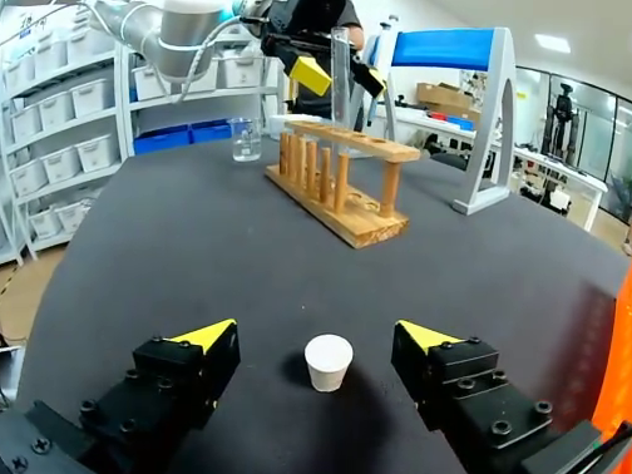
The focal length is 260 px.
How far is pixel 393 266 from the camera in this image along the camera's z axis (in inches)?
8.29

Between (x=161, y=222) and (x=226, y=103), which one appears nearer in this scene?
(x=161, y=222)

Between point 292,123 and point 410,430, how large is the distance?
358mm

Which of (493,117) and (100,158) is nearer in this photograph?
(493,117)

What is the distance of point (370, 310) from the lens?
169mm

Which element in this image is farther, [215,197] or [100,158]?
[100,158]

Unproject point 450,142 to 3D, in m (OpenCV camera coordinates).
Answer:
(1.771, -1.236, 2.996)

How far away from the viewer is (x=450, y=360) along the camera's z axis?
0.06 m

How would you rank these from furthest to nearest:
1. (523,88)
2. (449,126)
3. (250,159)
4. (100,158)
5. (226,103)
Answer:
(523,88) > (226,103) > (449,126) > (100,158) > (250,159)

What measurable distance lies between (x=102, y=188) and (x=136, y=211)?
6.527 feet

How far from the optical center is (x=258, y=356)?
136 mm

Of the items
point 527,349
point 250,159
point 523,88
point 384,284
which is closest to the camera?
point 527,349

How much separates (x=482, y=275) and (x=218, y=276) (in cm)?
21.9

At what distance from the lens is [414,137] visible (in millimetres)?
3206

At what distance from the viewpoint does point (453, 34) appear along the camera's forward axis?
0.27m

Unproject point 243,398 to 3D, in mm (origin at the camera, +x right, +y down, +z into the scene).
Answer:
(-36, 81, 112)

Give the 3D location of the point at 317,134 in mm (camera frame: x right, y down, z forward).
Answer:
(2, -119, 293)

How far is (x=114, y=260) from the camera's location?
202mm

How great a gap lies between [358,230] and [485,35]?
0.34 metres

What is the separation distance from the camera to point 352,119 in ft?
1.60

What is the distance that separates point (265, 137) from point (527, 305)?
759 millimetres

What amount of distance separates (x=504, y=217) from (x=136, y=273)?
1.429 ft

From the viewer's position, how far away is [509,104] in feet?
0.91
